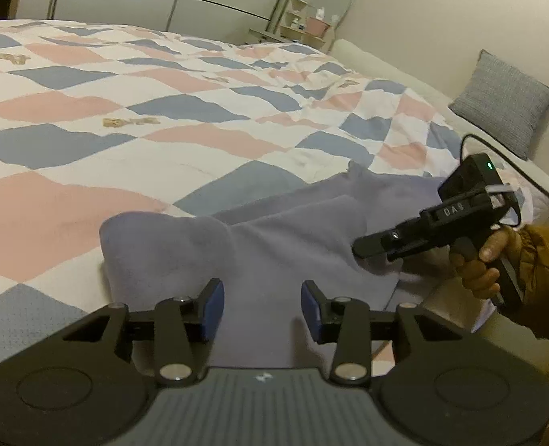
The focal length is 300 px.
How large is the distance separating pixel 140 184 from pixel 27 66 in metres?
0.452

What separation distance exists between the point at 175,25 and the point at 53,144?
6.745 ft

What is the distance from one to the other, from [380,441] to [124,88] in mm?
552

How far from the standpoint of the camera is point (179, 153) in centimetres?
30.7

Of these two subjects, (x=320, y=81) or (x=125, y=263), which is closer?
(x=125, y=263)

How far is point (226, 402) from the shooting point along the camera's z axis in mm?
53

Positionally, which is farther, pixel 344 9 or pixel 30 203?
pixel 344 9

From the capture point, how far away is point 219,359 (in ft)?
0.447

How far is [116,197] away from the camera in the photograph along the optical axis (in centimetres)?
21.9

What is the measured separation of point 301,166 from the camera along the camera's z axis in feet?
1.335

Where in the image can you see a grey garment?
(270, 239)

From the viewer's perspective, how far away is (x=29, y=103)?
300 millimetres

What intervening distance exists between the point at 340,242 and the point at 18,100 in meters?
0.481

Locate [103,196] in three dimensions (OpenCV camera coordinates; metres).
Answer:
(-0.138, -0.021, 0.214)

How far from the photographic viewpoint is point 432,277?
0.303 meters

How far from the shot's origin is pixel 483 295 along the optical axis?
26.8cm

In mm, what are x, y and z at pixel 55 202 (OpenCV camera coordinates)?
(-168, -15, 185)

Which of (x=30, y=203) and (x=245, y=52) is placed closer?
(x=30, y=203)
